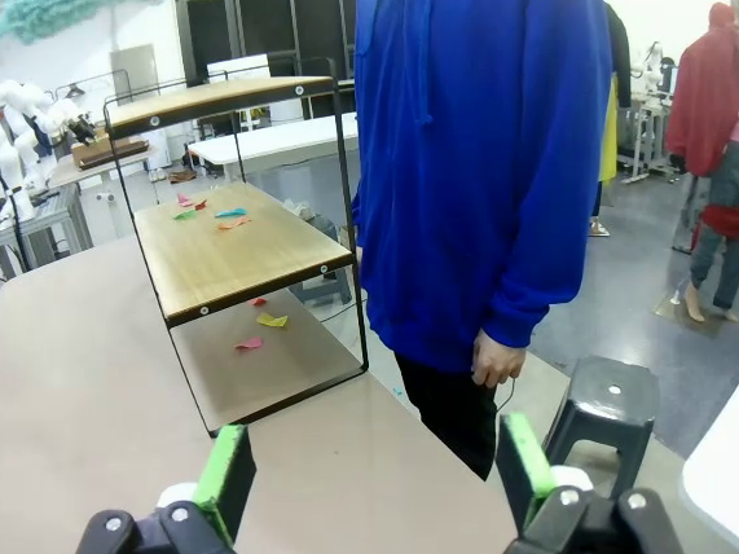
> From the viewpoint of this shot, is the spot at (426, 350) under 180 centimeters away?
Yes.
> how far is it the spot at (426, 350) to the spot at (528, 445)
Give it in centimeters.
About 65.0 centimeters apart.
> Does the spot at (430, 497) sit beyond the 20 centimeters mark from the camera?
Yes.
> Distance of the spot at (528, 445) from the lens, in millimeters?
The spot at (528, 445) sits about 114 millimeters away.
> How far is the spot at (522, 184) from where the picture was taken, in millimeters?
Around 562 millimeters.
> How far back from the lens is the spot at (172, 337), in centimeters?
Roughly 66.4 centimeters from the viewpoint.
